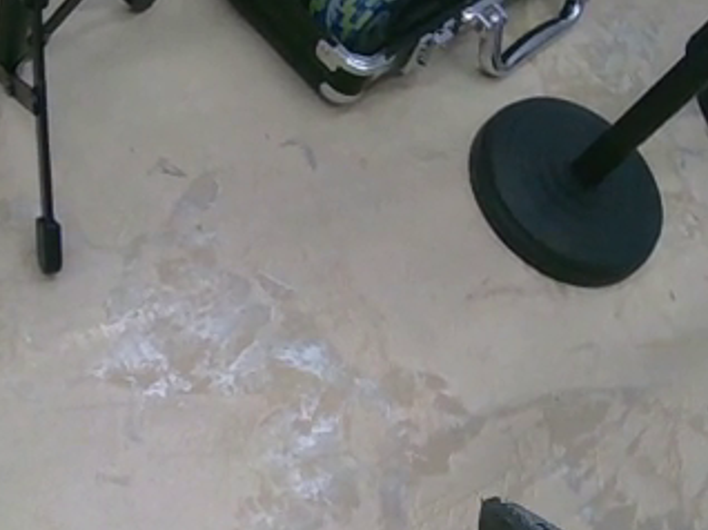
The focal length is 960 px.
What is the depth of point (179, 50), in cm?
46.3
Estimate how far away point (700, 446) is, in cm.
46.8
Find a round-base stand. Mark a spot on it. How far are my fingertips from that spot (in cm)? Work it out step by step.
Where the fingertips would meet: pixel (194, 522), depth ≈ 14.8 cm
Round-base stand: pixel (575, 228), depth ≈ 47.9 cm
Ahead = object depth - fingertip depth = 47.9 - 14.8 = 33.1 cm
Right of the fingertips ≈ 17.3 cm
Down from the fingertips ≈ -9.3 cm
Distance = sqrt(ahead^2 + right^2 + down^2) = sqrt(33.1^2 + 17.3^2 + (-9.3)^2) = 38.5 cm
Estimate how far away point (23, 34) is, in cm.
38.5
